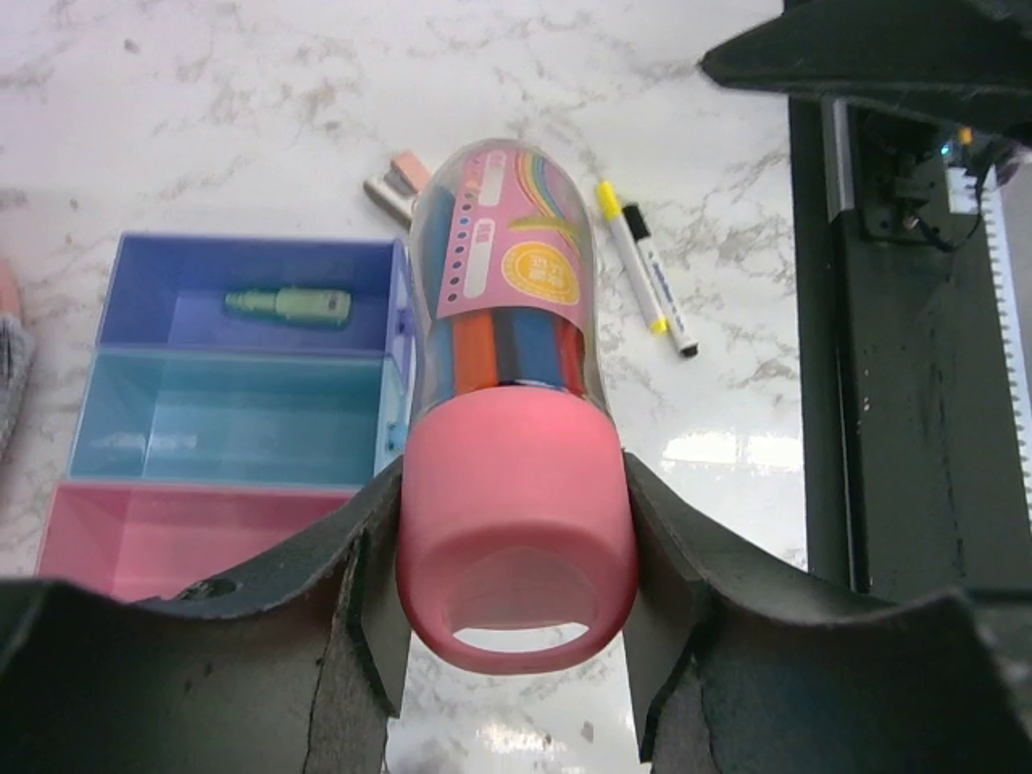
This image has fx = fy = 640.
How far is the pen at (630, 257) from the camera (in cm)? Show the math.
Real size ≈ 12.2 cm
Edges: (602, 183), (660, 332)
Size in the image = √((660 - 602)² + (332 - 183)²) = 160 px
Depth = focal length · real size / size in the image = 640 · 12.2 / 160 = 48.8 cm
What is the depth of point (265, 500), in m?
0.356
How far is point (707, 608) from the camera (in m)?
0.072
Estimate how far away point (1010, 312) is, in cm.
46.7
